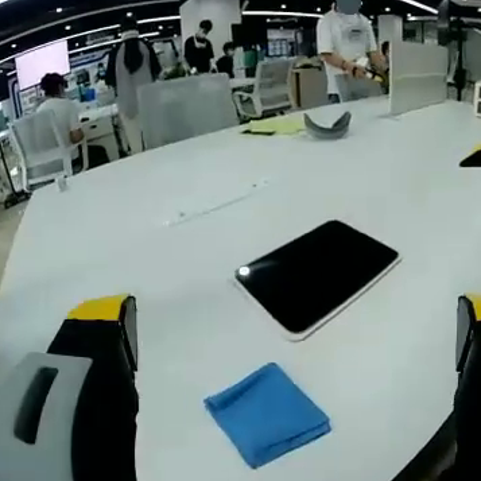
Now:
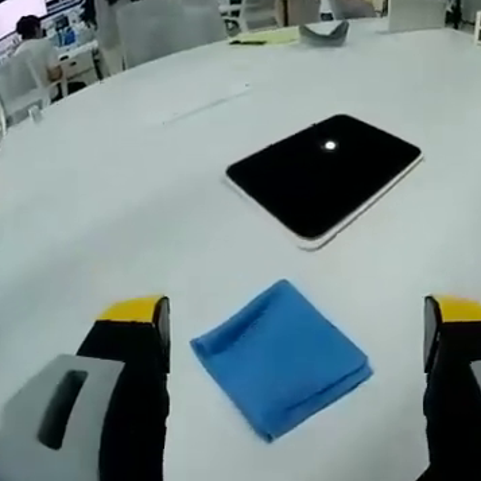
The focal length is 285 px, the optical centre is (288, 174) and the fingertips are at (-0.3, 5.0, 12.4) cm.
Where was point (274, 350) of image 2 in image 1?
[262, 409]
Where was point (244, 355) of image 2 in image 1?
[241, 410]
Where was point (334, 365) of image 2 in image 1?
[304, 421]
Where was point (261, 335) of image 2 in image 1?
[254, 398]
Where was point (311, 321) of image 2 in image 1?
[290, 392]
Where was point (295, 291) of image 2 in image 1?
[280, 371]
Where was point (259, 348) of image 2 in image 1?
[252, 406]
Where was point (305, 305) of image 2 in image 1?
[286, 380]
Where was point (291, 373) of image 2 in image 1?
[273, 425]
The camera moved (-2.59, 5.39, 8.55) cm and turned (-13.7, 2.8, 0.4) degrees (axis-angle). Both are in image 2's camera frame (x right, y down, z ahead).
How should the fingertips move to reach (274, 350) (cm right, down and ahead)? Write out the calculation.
Same point in image 1: (262, 409)
Lens distortion: too large to triangulate
Estimated depth ≈ 17.5 cm
Right of the camera ≈ -1.0 cm
Down from the camera ≈ 12.6 cm
Offset = (right, down, depth) - fingertips = (-1.0, 12.6, 17.5) - (-0.3, 5.0, 12.4) = (-0.7, 7.6, 5.1) cm
Between the fingers? no
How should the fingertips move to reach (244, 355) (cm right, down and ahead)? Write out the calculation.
Same point in image 1: (241, 410)
Lens distortion: too large to triangulate
Estimated depth ≈ 17.3 cm
Right of the camera ≈ -3.2 cm
Down from the camera ≈ 13.0 cm
Offset = (right, down, depth) - fingertips = (-3.2, 13.0, 17.3) - (-0.3, 5.0, 12.4) = (-2.9, 8.0, 4.9) cm
Between the fingers? no
